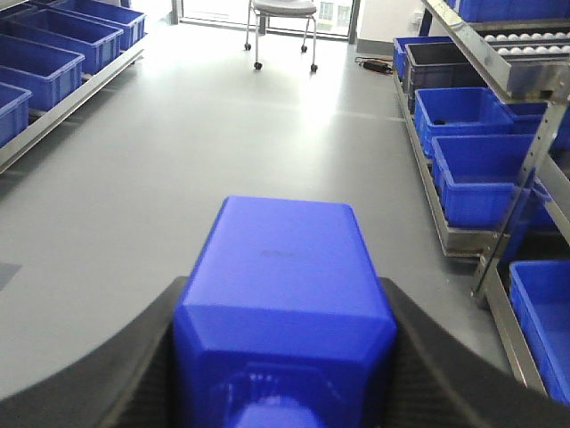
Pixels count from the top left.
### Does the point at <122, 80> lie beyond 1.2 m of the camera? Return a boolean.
true

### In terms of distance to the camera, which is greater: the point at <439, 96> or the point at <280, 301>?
the point at <439, 96>

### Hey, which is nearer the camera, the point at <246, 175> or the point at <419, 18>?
the point at <246, 175>

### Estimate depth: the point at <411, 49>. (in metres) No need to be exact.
2.4 m

